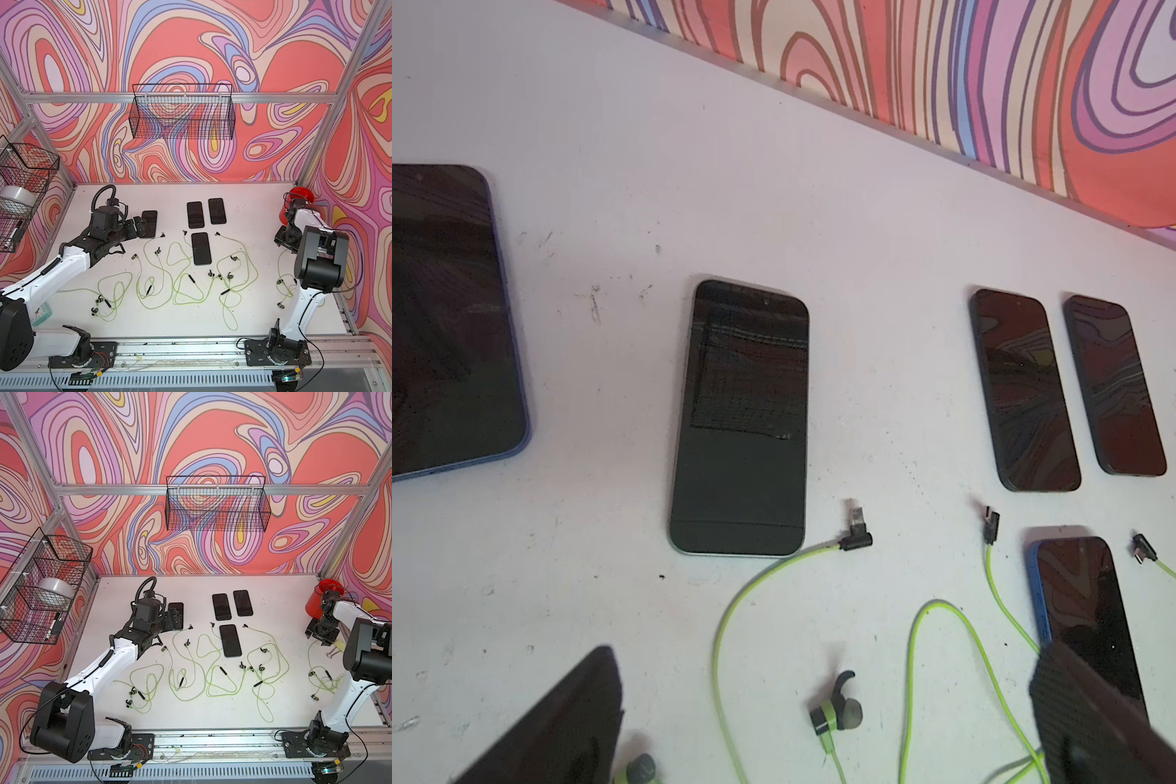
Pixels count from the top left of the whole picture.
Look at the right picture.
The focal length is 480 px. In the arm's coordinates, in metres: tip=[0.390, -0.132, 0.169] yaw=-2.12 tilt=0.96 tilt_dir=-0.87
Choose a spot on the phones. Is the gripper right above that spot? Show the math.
Phones: pixel (411, 318)
Going straight down, the gripper lands at: (690, 651)
Offset right in the image ~ -0.142 m
Offset up in the image ~ 0.132 m
Image right, in the arm's axes = (cos(yaw), sin(yaw)) = (cos(-2.12), sin(-2.12)) = (-0.522, -0.853)
Image up, in the arm's axes = (-sin(yaw), cos(yaw)) = (0.853, -0.522)
Move = offset right * image right + offset up * image up = -0.142 * (-0.522, -0.853) + 0.132 * (0.853, -0.522) = (0.187, 0.052) m
Target = tip + move = (0.390, -0.132) + (0.187, 0.052) = (0.577, -0.080) m
Length of the move = sqrt(0.187**2 + 0.052**2) = 0.194 m
Lined up (within 0.02 m)? 0.194 >= 0.02, so no
